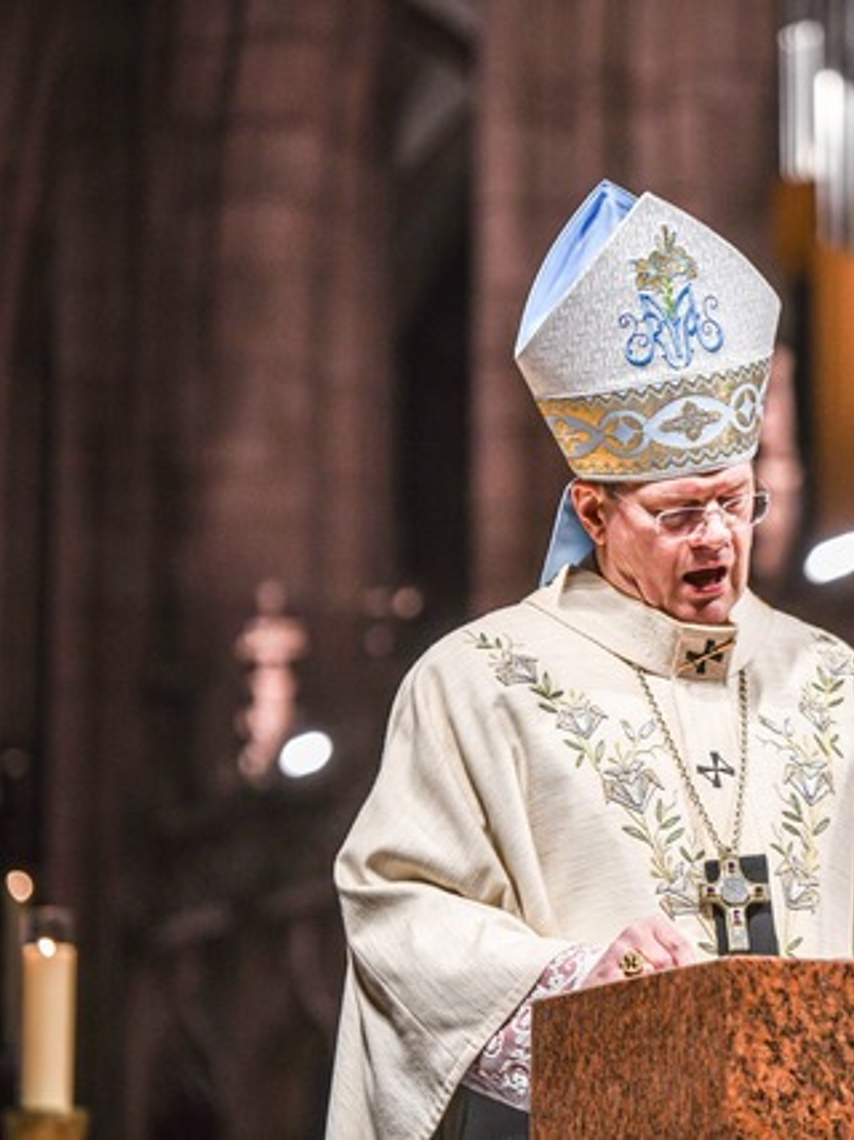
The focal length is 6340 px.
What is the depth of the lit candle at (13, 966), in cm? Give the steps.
Edge pixels: (19, 870), (15, 1062)
Actual span ≈ 28.9 cm
Span in pixels = √((19 − 15)² + (1062 − 870)²) = 192 px
Depth = focal length × actual span / span in pixels = 6340 × 28.9 / 192 = 954.3 cm
